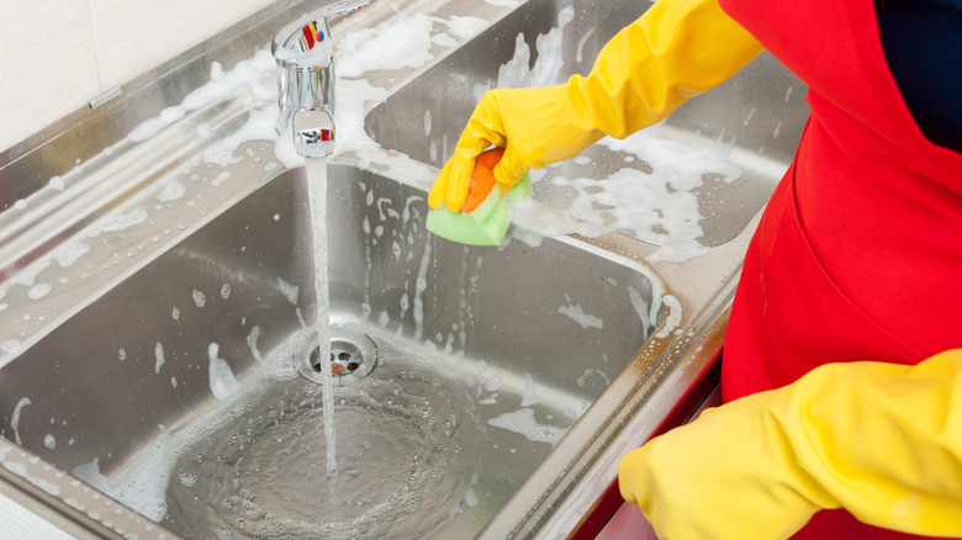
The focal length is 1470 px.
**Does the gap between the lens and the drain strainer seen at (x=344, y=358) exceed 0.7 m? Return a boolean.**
true

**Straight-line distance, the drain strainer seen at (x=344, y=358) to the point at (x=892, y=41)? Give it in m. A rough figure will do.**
Approximately 0.67 m.

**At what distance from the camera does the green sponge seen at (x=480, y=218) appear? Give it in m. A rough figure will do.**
The depth is 1.25 m.

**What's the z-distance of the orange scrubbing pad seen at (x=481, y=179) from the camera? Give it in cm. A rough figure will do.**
I'd say 126 cm.

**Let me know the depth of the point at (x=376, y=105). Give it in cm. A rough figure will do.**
142 cm.

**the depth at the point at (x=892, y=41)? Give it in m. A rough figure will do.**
Depth: 0.93 m.

